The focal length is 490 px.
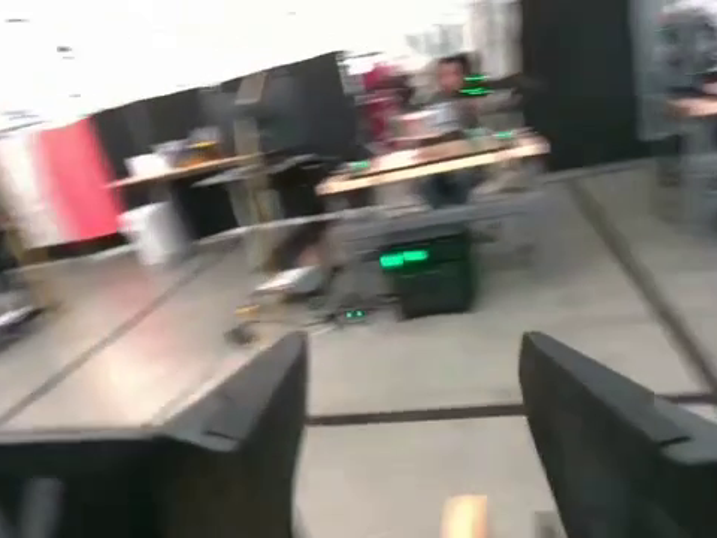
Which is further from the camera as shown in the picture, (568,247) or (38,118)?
(38,118)

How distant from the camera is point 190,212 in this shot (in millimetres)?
5266

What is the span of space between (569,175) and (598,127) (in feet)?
1.742

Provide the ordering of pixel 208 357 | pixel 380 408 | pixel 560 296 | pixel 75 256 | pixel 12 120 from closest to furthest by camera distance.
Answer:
pixel 380 408, pixel 560 296, pixel 208 357, pixel 12 120, pixel 75 256

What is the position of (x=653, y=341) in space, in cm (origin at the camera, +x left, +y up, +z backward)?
(-125.5, -30.9, -201.2)

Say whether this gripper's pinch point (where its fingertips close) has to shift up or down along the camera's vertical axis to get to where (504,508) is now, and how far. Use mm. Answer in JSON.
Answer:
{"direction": "down", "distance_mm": 727}

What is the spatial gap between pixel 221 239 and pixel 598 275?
12.863ft

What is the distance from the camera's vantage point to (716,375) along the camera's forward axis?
5.686ft

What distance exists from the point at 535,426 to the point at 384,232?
270.8 centimetres

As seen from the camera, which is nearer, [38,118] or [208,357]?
[208,357]

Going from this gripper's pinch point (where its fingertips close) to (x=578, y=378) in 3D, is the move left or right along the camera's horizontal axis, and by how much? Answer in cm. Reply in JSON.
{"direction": "right", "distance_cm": 2.3}

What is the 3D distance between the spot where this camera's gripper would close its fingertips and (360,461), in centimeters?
188.7

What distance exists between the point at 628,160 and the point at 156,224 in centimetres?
459.1

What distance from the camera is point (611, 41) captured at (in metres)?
3.892

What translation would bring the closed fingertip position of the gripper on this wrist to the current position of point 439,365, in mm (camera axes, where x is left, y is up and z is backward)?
(-375, -440, -2190)

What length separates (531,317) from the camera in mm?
2463

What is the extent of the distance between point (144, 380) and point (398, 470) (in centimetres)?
177.2

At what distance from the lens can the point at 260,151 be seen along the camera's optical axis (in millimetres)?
3336

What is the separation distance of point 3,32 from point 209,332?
3736 mm

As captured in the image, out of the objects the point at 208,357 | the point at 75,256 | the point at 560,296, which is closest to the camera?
the point at 560,296

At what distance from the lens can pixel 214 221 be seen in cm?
528.3

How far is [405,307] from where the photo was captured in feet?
9.247

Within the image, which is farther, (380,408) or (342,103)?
(342,103)

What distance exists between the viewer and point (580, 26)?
3.890 meters

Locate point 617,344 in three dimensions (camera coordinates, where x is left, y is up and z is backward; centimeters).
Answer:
(-112.3, -32.7, -205.9)

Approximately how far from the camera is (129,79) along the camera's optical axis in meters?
4.701

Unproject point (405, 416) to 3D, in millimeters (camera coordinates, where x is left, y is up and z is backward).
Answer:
(-198, -618, -2029)
